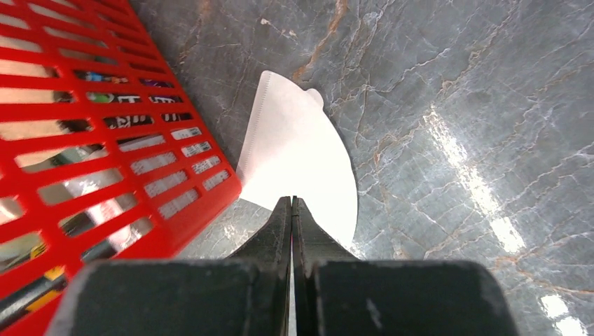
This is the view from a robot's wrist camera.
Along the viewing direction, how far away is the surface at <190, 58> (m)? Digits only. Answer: 0.263
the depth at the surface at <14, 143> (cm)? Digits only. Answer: 12.1
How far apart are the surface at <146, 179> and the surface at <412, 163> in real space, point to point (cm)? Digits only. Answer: 18.0
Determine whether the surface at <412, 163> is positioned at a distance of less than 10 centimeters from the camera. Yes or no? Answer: No.
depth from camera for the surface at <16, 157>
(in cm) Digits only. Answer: 12.0
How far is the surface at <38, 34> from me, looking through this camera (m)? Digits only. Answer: 0.157
